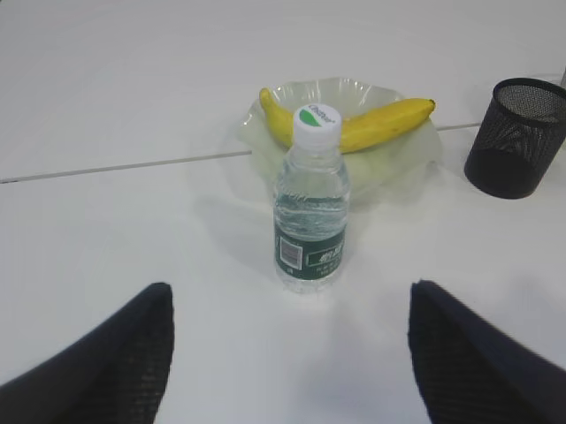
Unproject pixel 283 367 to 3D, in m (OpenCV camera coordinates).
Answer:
(0.000, 0.134, 0.342)

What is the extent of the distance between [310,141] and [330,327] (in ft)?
0.558

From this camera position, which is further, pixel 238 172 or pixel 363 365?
pixel 238 172

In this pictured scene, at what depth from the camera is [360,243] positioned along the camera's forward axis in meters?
0.429

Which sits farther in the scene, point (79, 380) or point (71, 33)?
point (71, 33)

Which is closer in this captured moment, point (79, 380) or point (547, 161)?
point (79, 380)

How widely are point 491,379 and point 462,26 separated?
81.2 centimetres

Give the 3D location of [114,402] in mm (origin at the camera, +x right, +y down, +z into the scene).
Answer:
(-32, 39, 83)

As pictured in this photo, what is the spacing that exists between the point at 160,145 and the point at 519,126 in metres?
0.390

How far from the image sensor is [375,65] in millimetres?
668

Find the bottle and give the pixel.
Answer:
[309,212]

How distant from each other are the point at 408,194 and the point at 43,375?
1.452 ft

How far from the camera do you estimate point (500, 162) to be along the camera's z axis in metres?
0.455

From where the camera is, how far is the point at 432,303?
0.102 m

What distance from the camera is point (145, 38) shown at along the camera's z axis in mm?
714

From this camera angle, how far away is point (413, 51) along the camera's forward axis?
70.1 centimetres

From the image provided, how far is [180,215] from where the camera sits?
45.1 cm

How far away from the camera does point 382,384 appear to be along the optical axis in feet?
1.096
